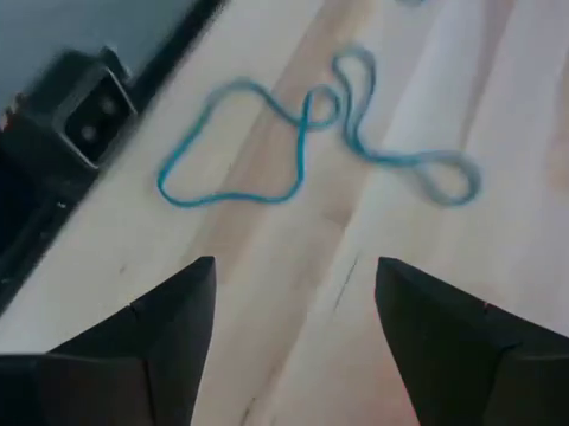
point column 390, row 157 depth value = 24.4 centimeters.
point column 107, row 233 observed depth = 21.1 centimeters.
depth to point column 311, row 352 = 19.7 centimeters.
range to point column 532, row 60 = 28.3 centimeters.
depth order point column 62, row 129 vs point column 421, row 363 - farther = Point column 62, row 129.
point column 318, row 78 depth value = 26.3 centimeters.
Euclidean point column 107, row 233–point column 390, row 157 = 17.4 centimeters.
